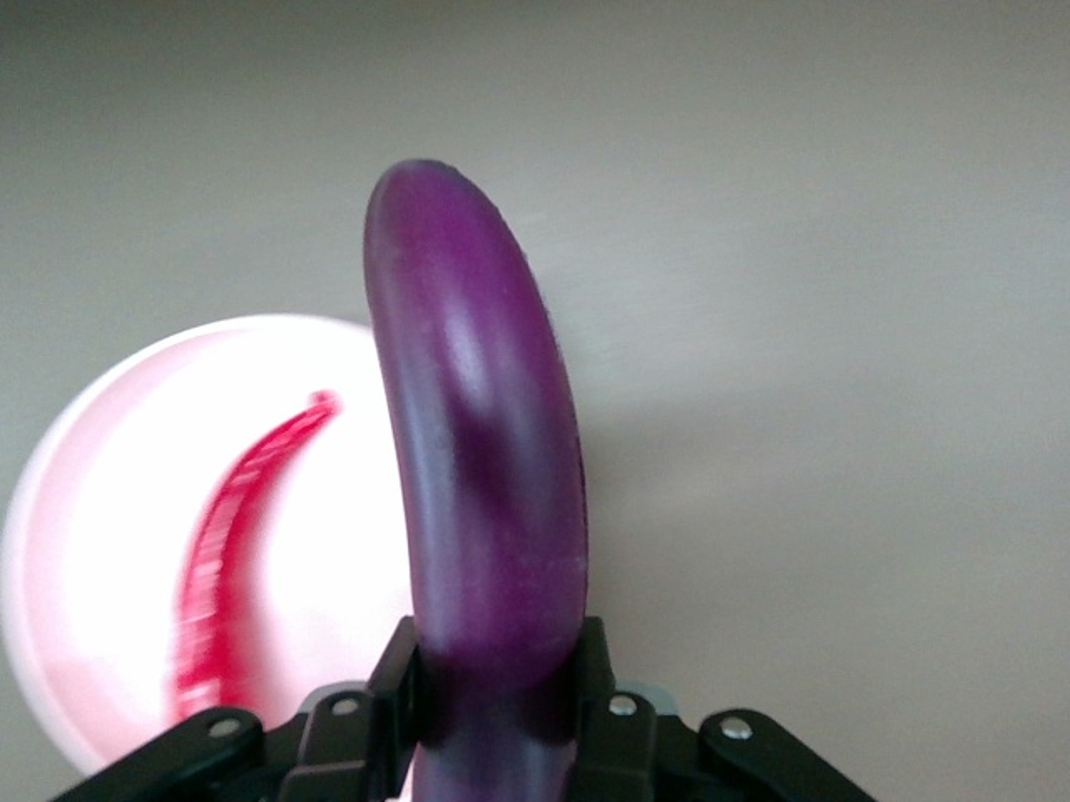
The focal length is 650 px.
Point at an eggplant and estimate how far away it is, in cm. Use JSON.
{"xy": [470, 358], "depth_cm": 11.9}
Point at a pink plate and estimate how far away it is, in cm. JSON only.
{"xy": [121, 477], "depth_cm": 25.5}
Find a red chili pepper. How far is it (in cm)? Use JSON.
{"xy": [218, 669], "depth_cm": 25.9}
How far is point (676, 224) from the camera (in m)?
0.27
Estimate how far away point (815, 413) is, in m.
0.27
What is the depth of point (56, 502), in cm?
24.6
